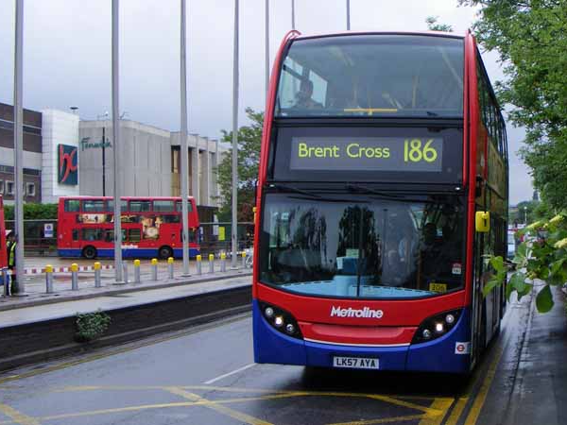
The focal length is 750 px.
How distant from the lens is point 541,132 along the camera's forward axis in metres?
19.1

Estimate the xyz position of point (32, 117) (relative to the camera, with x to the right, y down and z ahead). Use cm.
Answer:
(-2185, -827, 6572)

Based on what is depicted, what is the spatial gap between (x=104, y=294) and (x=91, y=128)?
161ft

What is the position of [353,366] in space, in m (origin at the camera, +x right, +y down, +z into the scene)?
(0.84, 1.85, 9.05)

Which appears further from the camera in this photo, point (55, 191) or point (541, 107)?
point (55, 191)

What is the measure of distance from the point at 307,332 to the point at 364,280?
95 cm

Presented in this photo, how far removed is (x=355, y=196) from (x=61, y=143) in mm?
62203

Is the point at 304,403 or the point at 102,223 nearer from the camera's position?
the point at 304,403

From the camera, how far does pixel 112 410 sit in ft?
28.0

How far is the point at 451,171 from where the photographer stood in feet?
30.2

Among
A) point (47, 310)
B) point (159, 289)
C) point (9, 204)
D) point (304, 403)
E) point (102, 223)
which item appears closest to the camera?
point (304, 403)

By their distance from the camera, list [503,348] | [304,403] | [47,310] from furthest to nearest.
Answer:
[47,310], [503,348], [304,403]

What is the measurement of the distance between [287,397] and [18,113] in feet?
42.3

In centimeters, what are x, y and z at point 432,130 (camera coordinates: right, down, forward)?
(182, -100, 924)

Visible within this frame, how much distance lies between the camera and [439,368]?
8.95m

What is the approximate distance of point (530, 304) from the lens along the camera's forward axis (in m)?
25.3

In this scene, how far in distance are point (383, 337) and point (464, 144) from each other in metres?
2.54

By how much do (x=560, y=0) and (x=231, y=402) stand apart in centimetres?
875

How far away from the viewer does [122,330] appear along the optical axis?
14.9m

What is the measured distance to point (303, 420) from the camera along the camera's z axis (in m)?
8.05

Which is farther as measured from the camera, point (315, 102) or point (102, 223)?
point (102, 223)

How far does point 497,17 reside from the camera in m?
17.9

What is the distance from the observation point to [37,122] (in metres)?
66.5
